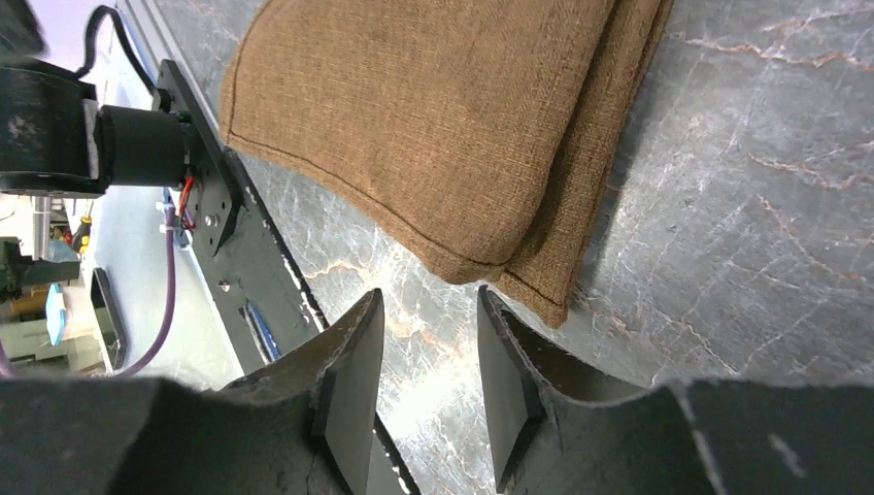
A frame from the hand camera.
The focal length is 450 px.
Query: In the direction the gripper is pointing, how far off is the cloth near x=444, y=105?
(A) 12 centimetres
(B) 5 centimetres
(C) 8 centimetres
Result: (C) 8 centimetres
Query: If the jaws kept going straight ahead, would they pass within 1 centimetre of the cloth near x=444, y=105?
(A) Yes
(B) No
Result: (B) No
